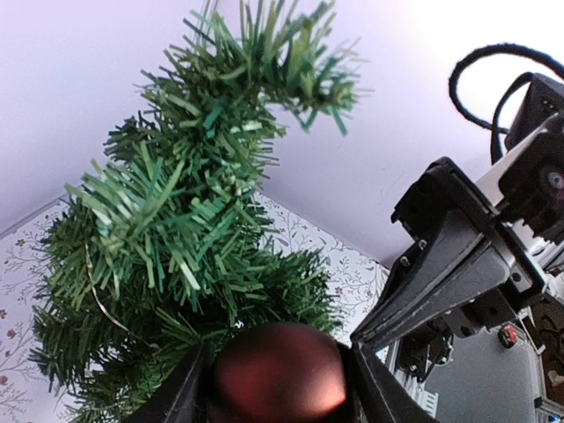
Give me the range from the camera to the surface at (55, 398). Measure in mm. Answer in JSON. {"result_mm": 266}
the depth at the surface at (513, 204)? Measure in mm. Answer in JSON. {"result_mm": 101}
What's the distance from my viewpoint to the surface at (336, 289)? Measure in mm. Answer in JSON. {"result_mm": 593}
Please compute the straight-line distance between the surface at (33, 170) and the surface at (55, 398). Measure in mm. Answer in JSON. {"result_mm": 402}
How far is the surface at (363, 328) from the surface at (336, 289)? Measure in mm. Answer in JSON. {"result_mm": 494}
